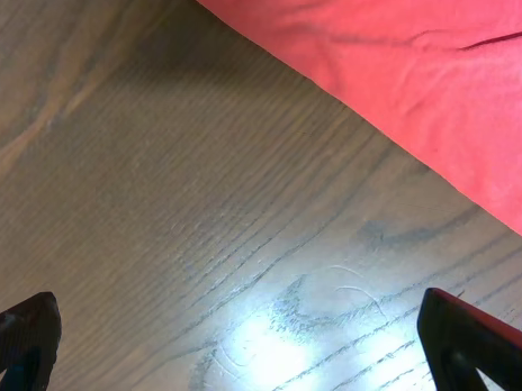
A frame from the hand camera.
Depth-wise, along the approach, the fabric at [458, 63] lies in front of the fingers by 151 millimetres.
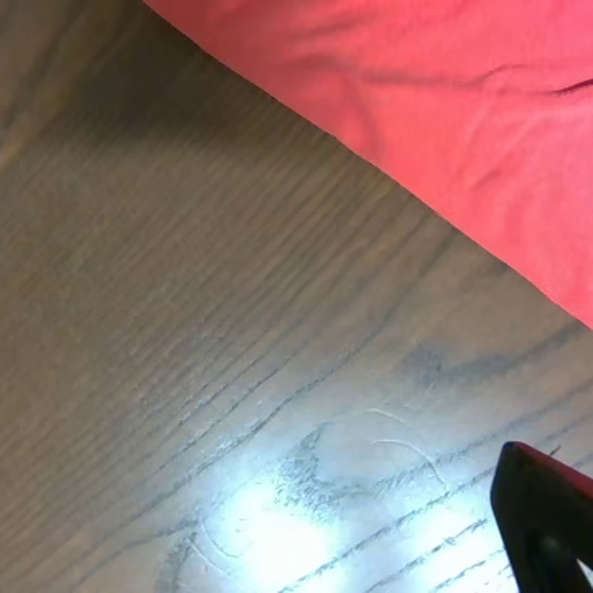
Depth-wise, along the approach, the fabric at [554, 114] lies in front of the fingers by 151 millimetres.
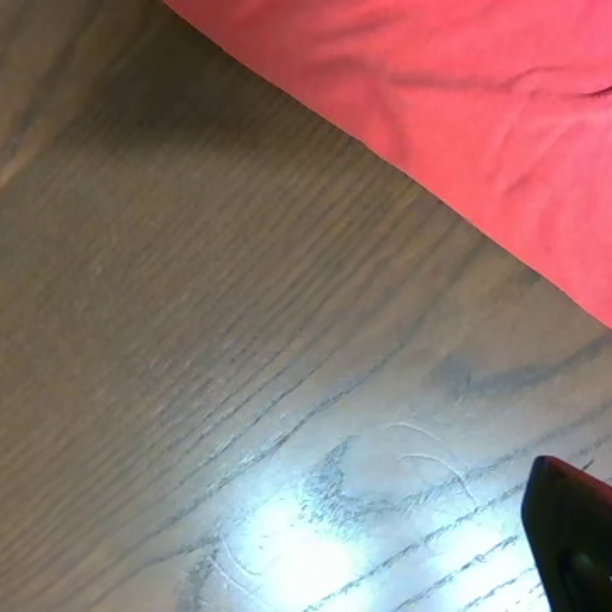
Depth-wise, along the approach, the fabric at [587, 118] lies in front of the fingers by 151 millimetres.
